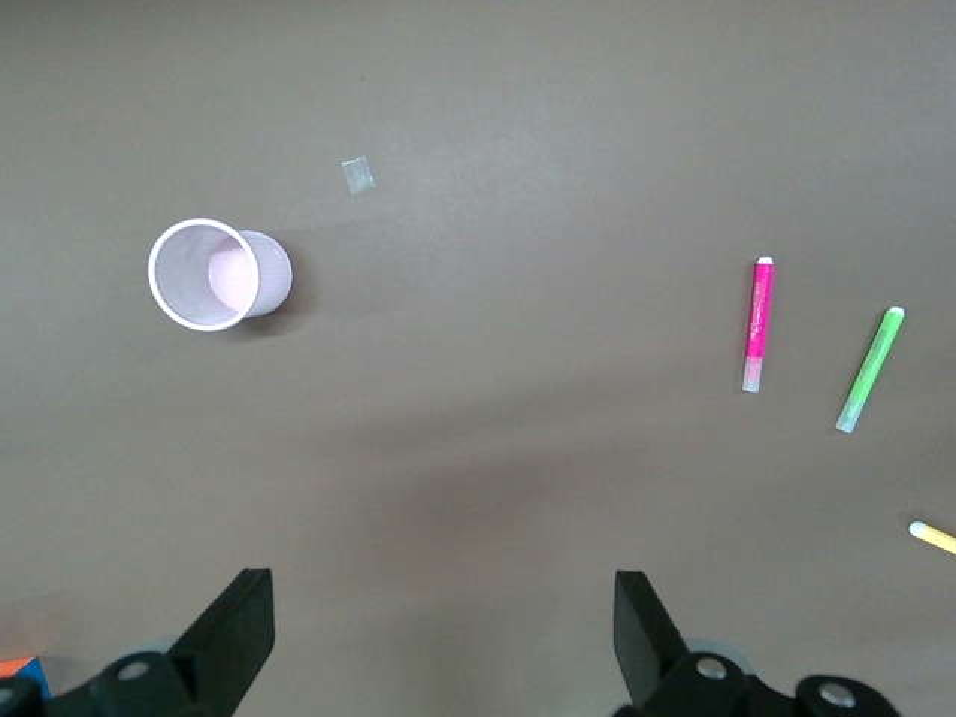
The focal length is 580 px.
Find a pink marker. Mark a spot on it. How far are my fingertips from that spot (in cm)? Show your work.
Where the fingertips would meet: at (446, 583), depth ~ 16.4 cm
Pink marker: at (758, 326), depth ~ 56.4 cm
Forward = object depth - fingertip depth = 56.4 - 16.4 = 40.0 cm
Right of the fingertips ~ 28.0 cm
Down from the fingertips ~ -10.0 cm
Straight-line distance = sqrt(forward**2 + right**2 + down**2) = sqrt(40.0**2 + 28.0**2 + (-10.0)**2) = 49.8 cm
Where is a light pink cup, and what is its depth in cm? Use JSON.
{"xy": [215, 274], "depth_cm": 55.0}
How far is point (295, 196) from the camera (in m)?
0.551
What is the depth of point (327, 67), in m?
0.532
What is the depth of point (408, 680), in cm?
63.4
